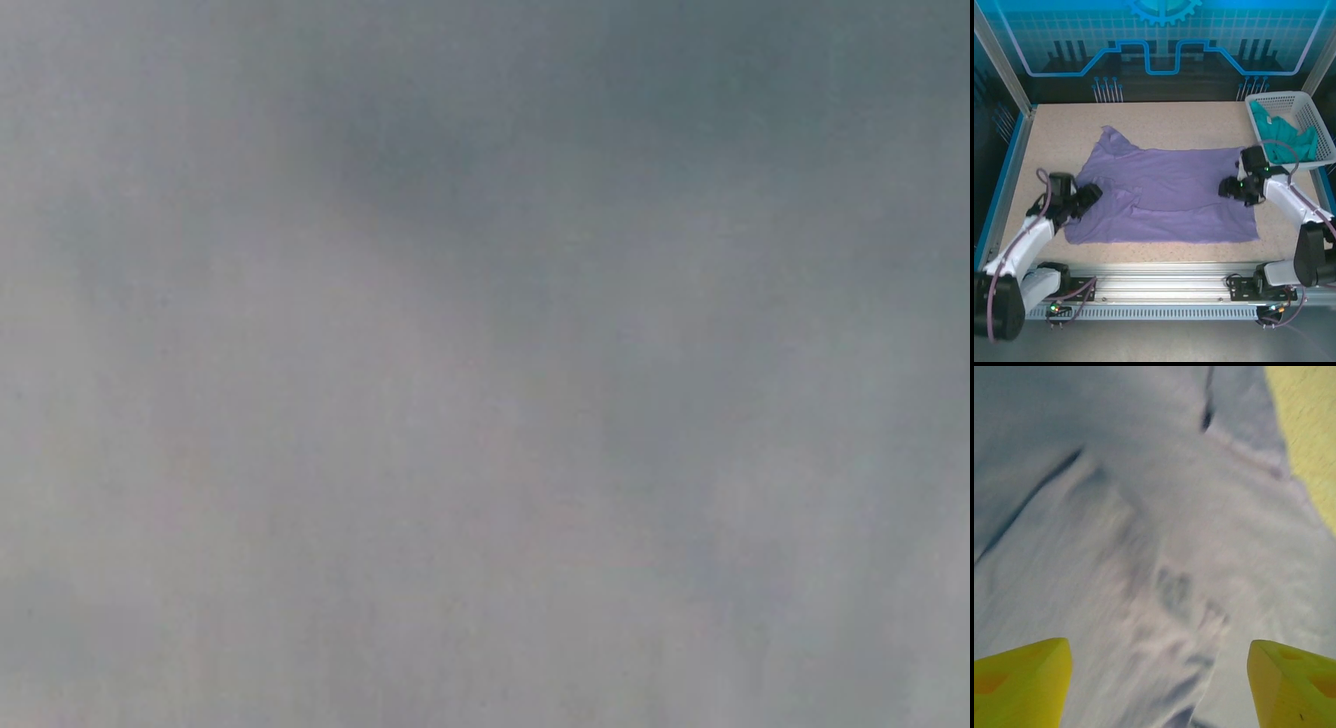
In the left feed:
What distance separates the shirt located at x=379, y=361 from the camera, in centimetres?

About 18.8 cm

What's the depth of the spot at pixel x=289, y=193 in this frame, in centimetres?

About 19.0 cm

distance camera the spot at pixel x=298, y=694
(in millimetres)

About 189 mm

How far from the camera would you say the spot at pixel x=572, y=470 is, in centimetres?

About 18.3 cm

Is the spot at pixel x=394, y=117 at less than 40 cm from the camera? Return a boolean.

True

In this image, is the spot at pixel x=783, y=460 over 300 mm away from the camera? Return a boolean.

False

